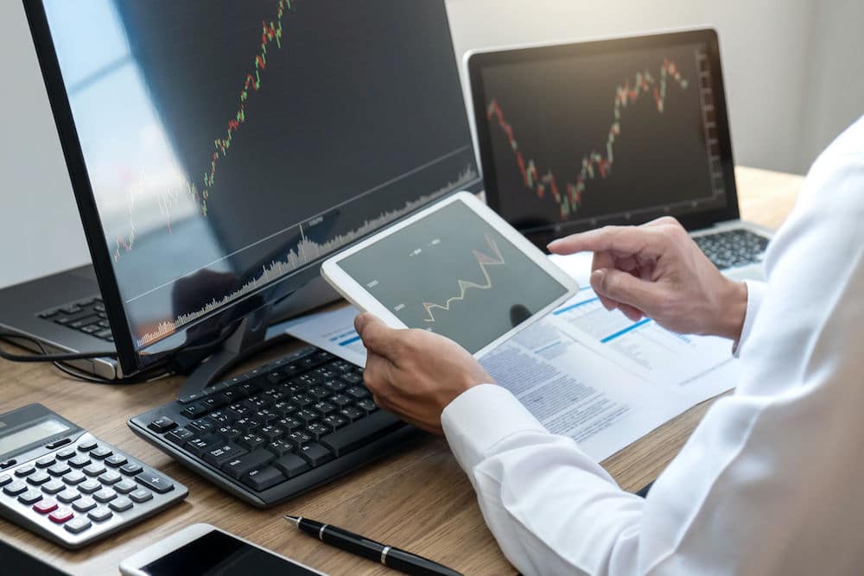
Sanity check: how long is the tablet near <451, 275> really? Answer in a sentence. The actual length of the tablet near <451, 275> is close to 198 millimetres.
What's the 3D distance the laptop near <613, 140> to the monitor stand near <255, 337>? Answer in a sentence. The distance separating the laptop near <613, 140> and the monitor stand near <255, 337> is roughly 473 millimetres.
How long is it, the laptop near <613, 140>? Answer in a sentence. Judging from the image, the laptop near <613, 140> is about 338 millimetres long.
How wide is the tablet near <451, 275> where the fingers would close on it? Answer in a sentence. The tablet near <451, 275> measures 111 millimetres across.
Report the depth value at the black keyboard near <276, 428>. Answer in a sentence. From where the picture was taken, the black keyboard near <276, 428> is about 976 millimetres away.
